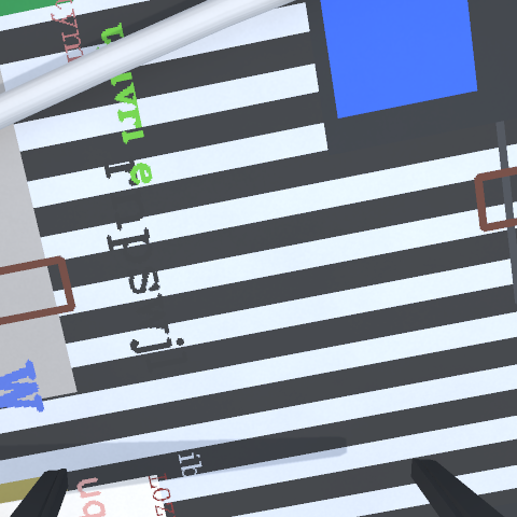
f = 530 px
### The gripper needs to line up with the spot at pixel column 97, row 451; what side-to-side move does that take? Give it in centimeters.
For the spot at pixel column 97, row 451: 3 cm left.

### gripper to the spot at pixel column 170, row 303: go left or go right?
That's left.

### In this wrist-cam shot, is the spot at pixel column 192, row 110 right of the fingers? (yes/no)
no

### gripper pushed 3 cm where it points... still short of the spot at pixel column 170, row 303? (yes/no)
no

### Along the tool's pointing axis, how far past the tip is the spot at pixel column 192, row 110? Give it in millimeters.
Around 14 mm forward.

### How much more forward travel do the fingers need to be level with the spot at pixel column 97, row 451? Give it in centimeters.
1 cm more.

